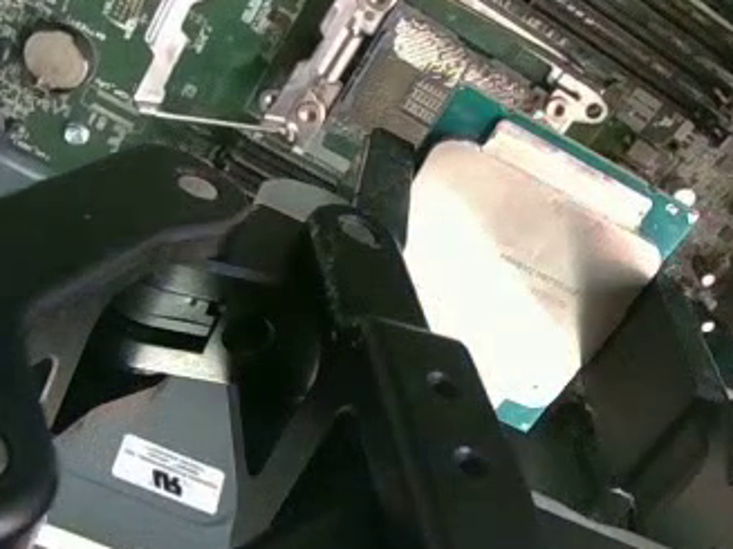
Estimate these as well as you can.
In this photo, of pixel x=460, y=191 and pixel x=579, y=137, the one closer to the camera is pixel x=460, y=191.
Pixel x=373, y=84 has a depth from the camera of 0.300 meters.
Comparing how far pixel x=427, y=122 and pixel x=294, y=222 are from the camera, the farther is pixel x=427, y=122.
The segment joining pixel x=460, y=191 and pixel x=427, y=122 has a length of 0.178 meters.
